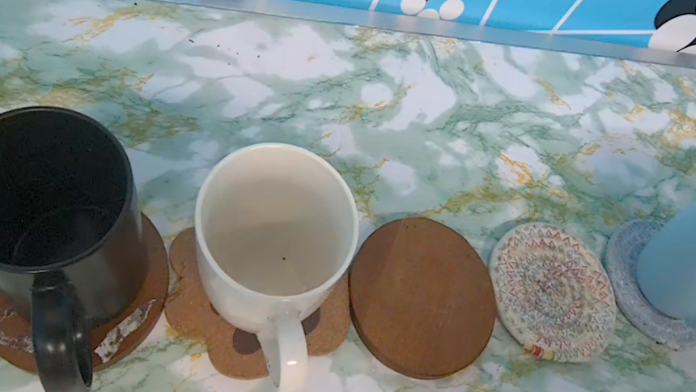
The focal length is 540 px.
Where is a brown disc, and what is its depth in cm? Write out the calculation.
Position in the image: (421, 288)
Opposite edges: (412, 218), (432, 377)
Size in pixels = sqrt((432 - 412)**2 + (377 - 218)**2) = 160 px
Physical size ~ 10.9 cm
Depth = focal length * physical size / size in pixels = 540 * 10.9 / 160 = 36.8 cm
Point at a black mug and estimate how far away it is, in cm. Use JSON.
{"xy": [37, 191], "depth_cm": 30.9}
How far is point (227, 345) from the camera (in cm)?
34.5
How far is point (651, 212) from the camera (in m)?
0.487
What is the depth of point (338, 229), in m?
0.299
